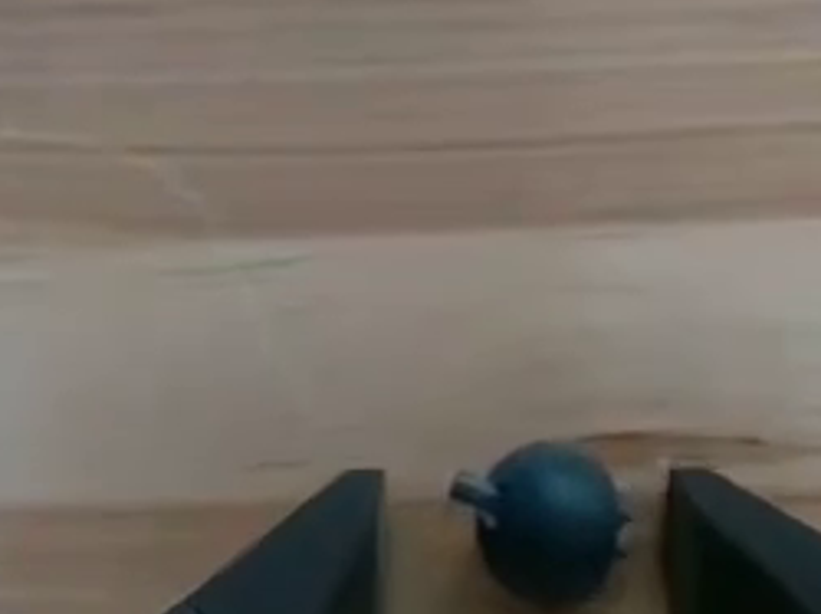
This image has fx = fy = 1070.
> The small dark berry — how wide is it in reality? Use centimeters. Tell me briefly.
The small dark berry is roughly 1.5 centimetres across.
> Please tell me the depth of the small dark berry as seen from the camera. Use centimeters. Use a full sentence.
The distance between the camera and the small dark berry comes out to 10.3 centimetres.
